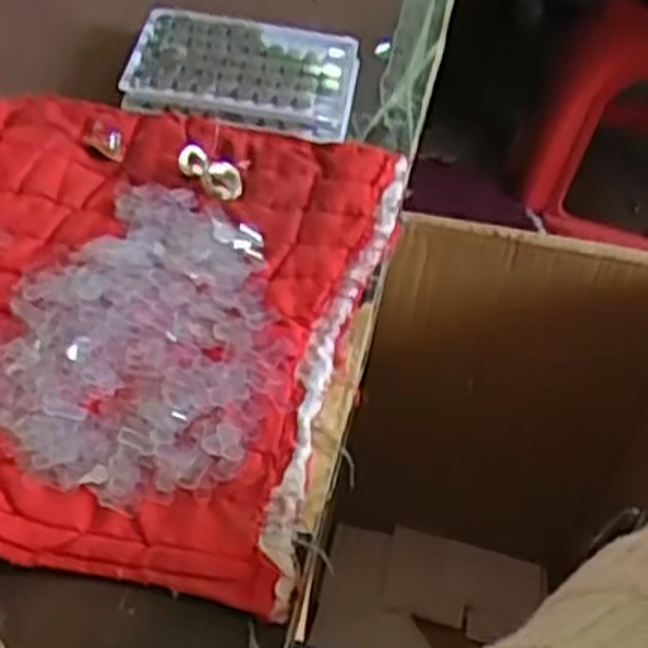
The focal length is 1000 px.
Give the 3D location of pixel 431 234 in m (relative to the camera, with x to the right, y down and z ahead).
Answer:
(0.094, -0.077, 0.913)

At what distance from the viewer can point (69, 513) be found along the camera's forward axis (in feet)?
1.252

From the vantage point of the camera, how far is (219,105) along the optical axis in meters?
0.588

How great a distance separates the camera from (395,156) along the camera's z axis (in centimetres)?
57.9

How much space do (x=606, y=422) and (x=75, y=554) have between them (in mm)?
833

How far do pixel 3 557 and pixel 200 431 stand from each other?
0.325 ft

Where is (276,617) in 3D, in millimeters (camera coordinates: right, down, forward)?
(-18, 110, 365)

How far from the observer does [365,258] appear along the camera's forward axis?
0.510 m

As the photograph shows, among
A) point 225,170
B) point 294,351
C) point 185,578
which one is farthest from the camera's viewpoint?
point 225,170

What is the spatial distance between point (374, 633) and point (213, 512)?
28.38 inches

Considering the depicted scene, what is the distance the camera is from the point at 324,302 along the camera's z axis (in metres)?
0.483

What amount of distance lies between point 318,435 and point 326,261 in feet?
0.352

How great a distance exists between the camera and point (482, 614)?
4.229 ft

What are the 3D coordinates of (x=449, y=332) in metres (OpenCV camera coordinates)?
(0.125, 0.010, 1.021)

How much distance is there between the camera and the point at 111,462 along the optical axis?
40.3 centimetres

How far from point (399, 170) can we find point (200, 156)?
0.112 m

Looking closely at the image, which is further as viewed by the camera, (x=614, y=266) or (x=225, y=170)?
(x=614, y=266)

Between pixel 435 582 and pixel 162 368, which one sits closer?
pixel 162 368

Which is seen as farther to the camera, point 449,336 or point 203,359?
point 449,336

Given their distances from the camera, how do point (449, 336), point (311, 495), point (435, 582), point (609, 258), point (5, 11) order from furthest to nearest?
point (435, 582)
point (449, 336)
point (609, 258)
point (5, 11)
point (311, 495)

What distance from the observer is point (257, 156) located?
0.564 meters

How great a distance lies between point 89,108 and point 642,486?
83.7cm

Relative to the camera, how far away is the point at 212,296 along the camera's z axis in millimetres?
478
